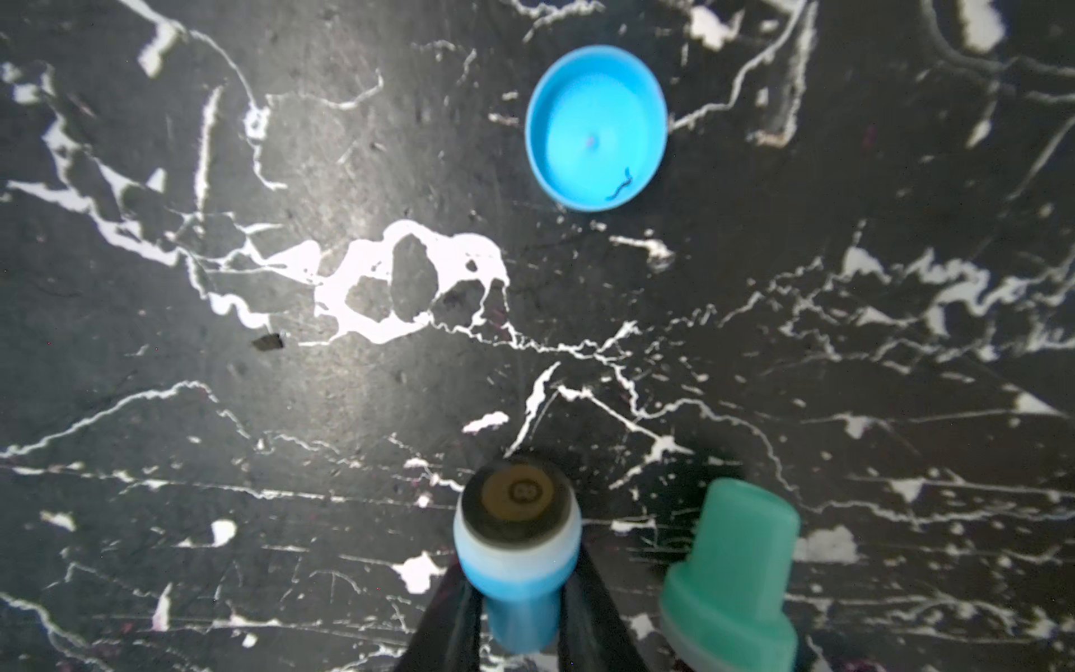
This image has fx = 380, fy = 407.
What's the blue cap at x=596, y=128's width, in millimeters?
About 27 millimeters across.
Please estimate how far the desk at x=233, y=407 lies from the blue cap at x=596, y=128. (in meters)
Best guess: 0.102 meters.
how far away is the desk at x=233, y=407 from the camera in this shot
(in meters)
About 0.090 meters.
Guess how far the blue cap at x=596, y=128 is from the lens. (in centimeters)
That's 7.5 centimeters.
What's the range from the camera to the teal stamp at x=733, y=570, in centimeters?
7.8 centimeters.
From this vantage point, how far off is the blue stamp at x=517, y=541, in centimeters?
About 7.0 centimeters from the camera.
